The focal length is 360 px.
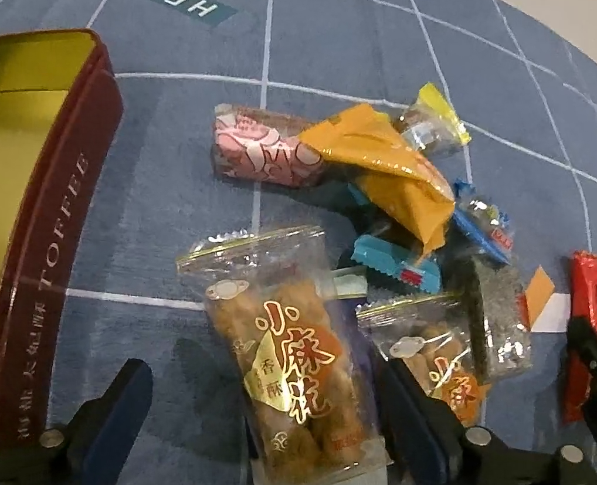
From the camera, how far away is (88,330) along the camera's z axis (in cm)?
13.1

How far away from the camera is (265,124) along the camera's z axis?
143mm

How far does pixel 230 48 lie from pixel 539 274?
233 millimetres

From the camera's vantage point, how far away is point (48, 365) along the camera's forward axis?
0.12 metres

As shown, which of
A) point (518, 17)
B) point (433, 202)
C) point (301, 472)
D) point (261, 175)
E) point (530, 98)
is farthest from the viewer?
point (518, 17)

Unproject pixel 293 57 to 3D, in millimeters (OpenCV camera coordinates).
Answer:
(-1, -113, 201)

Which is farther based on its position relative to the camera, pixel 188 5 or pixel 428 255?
pixel 188 5

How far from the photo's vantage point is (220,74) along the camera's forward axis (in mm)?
186

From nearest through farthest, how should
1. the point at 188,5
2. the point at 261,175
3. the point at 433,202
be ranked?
the point at 433,202 → the point at 261,175 → the point at 188,5

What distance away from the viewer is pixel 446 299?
14.9 centimetres

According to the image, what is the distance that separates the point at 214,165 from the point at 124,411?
0.12 metres

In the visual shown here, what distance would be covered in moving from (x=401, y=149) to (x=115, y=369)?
5.76 inches

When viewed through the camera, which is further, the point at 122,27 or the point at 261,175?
the point at 122,27

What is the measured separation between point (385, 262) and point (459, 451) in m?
0.09

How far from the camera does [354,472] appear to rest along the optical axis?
0.12 m

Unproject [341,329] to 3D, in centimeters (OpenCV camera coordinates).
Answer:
(1.5, 3.0, 12.2)

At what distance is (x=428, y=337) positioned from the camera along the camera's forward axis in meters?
0.14

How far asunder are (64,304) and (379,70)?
0.22m

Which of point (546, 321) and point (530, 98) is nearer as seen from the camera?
point (546, 321)

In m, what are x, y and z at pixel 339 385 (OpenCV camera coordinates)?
(0.014, 0.047, 0.114)

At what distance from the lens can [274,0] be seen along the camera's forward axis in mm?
219

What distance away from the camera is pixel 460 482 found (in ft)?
0.20

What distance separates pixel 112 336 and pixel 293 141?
0.11m
